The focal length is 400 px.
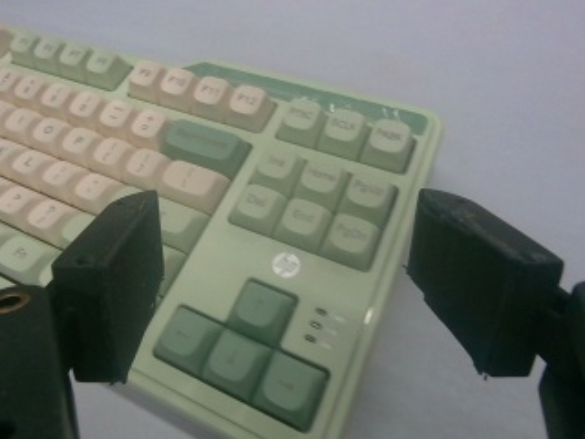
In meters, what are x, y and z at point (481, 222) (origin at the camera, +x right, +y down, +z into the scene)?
(0.039, 0.001, 0.086)

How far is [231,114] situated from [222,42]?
0.119 metres

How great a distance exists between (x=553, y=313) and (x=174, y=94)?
16.8cm

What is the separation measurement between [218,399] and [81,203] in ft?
0.323

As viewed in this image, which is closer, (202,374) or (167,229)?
(202,374)

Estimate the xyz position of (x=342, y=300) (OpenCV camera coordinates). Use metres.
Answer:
(0.017, 0.028, 0.140)

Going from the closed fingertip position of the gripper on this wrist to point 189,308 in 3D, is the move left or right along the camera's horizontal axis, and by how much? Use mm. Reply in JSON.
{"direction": "left", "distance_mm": 36}

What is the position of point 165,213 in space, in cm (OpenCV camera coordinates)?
(-5.1, -0.3, 15.5)

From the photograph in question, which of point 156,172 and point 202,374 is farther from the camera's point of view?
point 156,172

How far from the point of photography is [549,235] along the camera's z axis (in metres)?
0.183

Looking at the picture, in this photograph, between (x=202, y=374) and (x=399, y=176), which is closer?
(x=202, y=374)

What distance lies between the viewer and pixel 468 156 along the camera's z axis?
0.209 meters

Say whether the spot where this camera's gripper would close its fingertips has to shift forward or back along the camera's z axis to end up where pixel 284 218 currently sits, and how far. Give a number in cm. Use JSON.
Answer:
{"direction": "forward", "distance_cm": 3.8}

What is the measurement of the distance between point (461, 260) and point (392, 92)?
0.174 metres

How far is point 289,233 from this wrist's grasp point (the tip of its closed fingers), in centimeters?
3.7

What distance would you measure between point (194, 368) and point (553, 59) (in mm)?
266

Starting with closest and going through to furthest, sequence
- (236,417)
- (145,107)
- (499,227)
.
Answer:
(499,227) < (236,417) < (145,107)

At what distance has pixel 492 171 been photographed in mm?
204

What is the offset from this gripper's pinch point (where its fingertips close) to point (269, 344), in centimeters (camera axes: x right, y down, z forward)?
(-0.7, 3.5, 1.9)

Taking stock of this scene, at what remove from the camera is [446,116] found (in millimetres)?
226

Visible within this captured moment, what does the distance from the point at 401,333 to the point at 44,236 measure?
0.148 metres

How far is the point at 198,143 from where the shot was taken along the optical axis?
0.169m

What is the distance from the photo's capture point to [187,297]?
14.1cm

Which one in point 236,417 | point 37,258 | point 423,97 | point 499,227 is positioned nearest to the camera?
point 499,227

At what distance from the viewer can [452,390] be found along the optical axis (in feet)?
0.485

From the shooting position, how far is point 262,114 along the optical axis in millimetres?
178

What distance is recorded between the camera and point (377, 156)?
16.4 centimetres
